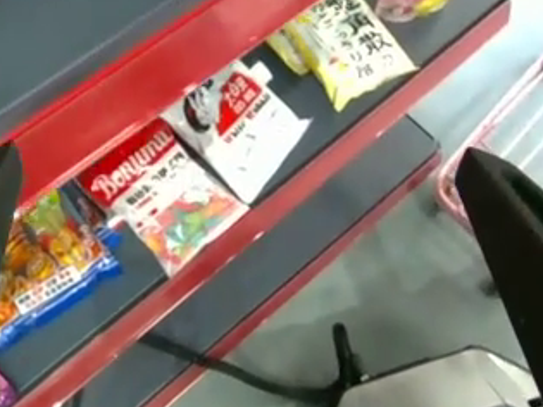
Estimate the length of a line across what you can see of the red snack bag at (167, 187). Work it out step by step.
True size ≈ 10.7 cm
Endpoints: (129, 224), (194, 162)
Size in the image = sqrt((194 - 129)^2 + (224 - 162)^2) = 90 px
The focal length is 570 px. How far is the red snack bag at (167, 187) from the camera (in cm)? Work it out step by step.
Depth = focal length * true size / size in the image = 570 * 10.7 / 90 = 67.8 cm
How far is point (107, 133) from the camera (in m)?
0.310
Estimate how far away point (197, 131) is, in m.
0.693
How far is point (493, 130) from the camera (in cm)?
125.6
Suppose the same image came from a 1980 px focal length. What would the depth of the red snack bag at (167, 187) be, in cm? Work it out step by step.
Depth = focal length * true size / size in the image = 1980 * 10.7 / 90 = 235.4 cm
